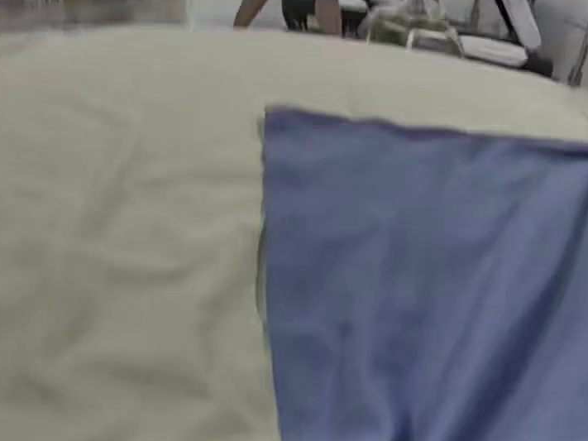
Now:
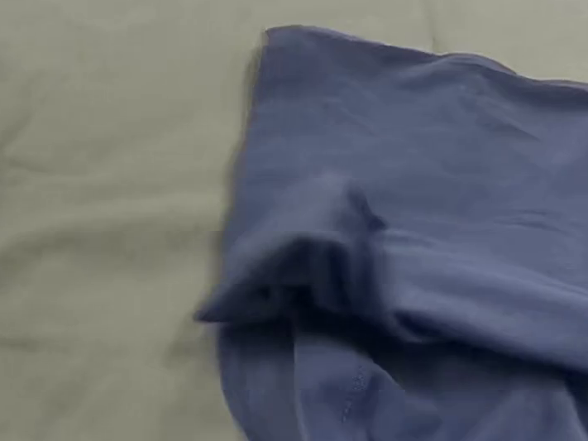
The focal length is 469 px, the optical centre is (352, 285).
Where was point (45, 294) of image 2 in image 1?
[191, 184]
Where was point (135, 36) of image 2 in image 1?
[191, 107]
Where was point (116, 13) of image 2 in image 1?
[172, 95]
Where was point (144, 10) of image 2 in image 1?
[189, 94]
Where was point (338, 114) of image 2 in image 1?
[306, 138]
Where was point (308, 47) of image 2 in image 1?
[288, 111]
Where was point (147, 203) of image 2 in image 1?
[228, 162]
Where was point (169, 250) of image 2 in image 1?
[242, 174]
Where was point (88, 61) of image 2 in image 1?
[170, 116]
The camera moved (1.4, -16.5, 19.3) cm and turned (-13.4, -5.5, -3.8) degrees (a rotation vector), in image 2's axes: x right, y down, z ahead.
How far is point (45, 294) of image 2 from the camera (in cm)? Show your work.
In image 1: (191, 184)
Lens distortion: too large to triangulate
Depth ≈ 12.8 cm
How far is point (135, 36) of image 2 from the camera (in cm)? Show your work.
In image 1: (191, 107)
Lens distortion: too large to triangulate
Depth ≈ 24.1 cm
